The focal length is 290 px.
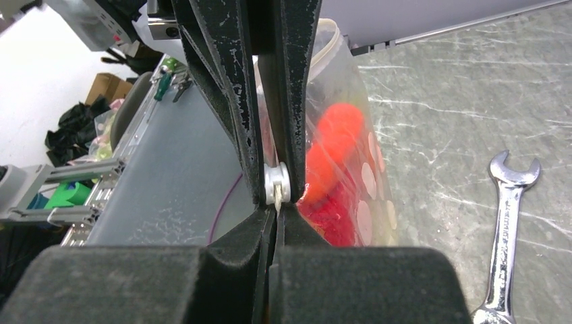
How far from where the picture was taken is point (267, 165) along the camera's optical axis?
0.111 meters

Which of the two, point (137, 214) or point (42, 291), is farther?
point (137, 214)

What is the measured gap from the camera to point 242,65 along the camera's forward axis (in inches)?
3.67

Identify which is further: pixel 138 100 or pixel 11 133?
pixel 11 133

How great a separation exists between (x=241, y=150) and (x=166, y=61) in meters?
0.891

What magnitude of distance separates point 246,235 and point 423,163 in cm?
35.4

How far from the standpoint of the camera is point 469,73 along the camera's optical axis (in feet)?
1.438

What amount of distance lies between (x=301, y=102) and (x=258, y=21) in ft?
0.104

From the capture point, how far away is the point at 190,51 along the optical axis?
0.131 m

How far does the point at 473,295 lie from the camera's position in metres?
0.287

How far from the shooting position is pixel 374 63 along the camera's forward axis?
53.6 cm

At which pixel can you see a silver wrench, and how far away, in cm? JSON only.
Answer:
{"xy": [506, 229], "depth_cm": 30.1}

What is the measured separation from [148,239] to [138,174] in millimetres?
184

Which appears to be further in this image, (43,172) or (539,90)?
(43,172)

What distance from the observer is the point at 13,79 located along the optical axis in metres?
2.174

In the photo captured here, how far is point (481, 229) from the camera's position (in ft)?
1.039

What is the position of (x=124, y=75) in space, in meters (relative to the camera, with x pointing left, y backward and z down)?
(1.449, -2.521, -0.741)

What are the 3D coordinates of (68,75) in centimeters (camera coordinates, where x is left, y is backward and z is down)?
(185.7, -241.1, -70.6)
